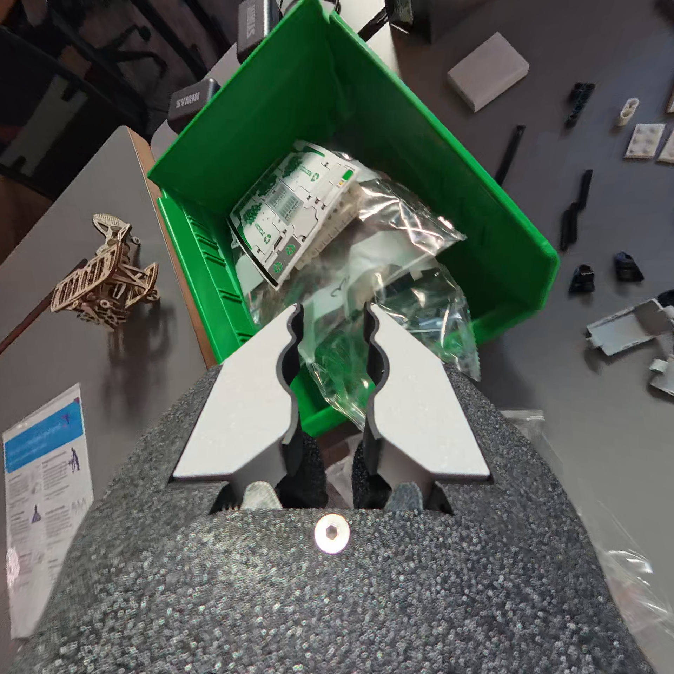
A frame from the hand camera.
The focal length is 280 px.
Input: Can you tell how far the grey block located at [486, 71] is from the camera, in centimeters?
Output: It's 25.4 centimeters away.
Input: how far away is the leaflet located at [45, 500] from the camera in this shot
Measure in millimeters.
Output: 399 millimeters, roughly.
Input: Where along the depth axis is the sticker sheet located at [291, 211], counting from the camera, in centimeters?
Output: About 24.8 centimeters.
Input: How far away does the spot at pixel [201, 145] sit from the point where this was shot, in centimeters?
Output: Roughly 27.5 centimeters from the viewpoint.
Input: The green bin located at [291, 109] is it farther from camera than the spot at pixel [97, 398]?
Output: nope
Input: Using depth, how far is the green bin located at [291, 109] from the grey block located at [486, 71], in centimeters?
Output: roughly 18.3 centimeters
